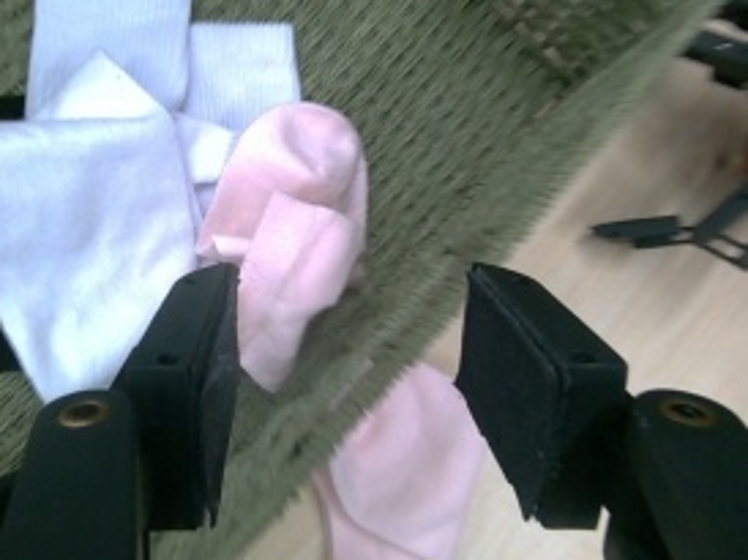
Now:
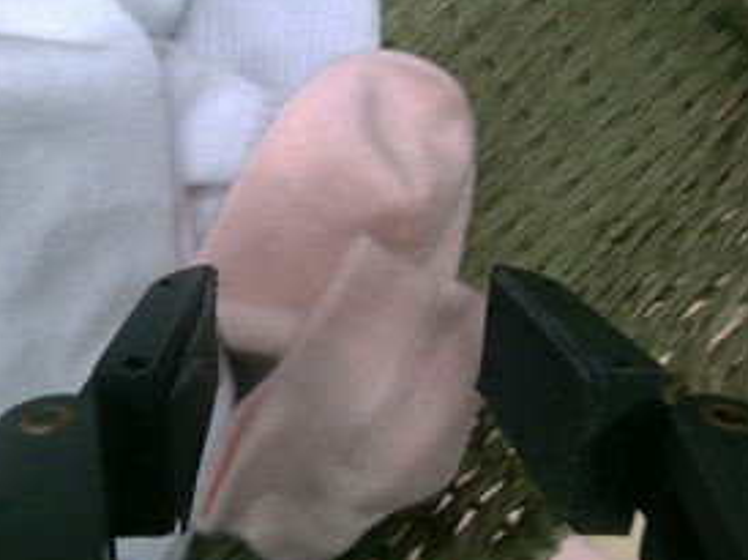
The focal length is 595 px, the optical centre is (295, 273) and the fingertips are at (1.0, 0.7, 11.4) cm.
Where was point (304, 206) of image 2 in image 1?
[258, 188]
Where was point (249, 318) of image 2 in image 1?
[232, 246]
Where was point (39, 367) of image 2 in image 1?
[129, 273]
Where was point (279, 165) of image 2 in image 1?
[242, 168]
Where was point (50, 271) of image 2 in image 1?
[130, 226]
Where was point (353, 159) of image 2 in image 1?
[281, 161]
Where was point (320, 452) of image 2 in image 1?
[267, 296]
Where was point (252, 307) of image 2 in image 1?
[231, 238]
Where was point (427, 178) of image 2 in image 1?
[325, 166]
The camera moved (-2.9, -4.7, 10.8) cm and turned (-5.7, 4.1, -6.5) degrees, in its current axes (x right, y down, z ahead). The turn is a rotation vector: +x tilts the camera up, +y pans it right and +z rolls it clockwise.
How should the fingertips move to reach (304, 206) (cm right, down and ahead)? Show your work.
Same point in image 1: (258, 188)
Lens distortion: small
Without the rotation = (258, 188) rotated by (5.7, -4.1, 6.5) degrees = (227, 120)
Shift in y = 120 − 206 = -86 px
Pixels from centre = 120 − 273 = -153 px
Depth = (focal length × move down − pixels from centre × move ahead) ÷ shift = (595 × (-4.7) − (-153) × 10.8) ÷ (-86) = (-2796.5 − (-1652.4)) ÷ (-86) = -1144.1 ÷ (-86) = 13.3 cm
Right of the camera = (x − centre x) × depth ÷ focal length = (304 − 295) × 13.3 ÷ 595 = 0.2 cm
Down from the camera = (y − centre y) × depth ÷ focal length = (206 − 273) × 13.3 ÷ 595 = -1.5 cm
From the fingertips = (right, down, depth) − fingertips = (0.2, -1.5, 13.3) − (1.0, 0.7, 11.4) = (-0.8, -2.2, 1.9) cm
Between the fingers? no
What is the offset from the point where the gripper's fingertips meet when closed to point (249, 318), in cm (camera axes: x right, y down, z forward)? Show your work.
Same point in image 1: (232, 246)
Lens distortion: small
Without the rotation = (232, 246) rotated by (5.7, -4.1, 6.5) degrees = (195, 176)
Shift in y = 176 − 318 = -142 px
Pixels from centre = 176 − 273 = -97 px
Depth = (focal length × move down − pixels from centre × move ahead) ÷ shift = (595 × (-4.7) − (-97) × 10.8) ÷ (-142) = (-2796.5 − (-1047.6)) ÷ (-142) = -1748.9 ÷ (-142) = 12.3 cm
Right of the camera = (x − centre x) × depth ÷ focal length = (249 − 295) × 12.3 ÷ 595 = -1.0 cm
Down from the camera = (y − centre y) × depth ÷ focal length = (318 − 273) × 12.3 ÷ 595 = 0.9 cm
From the fingertips = (right, down, depth) − fingertips = (-1.0, 0.9, 12.3) − (1.0, 0.7, 11.4) = (-2.0, 0.2, 0.9) cm
Between the fingers? maybe
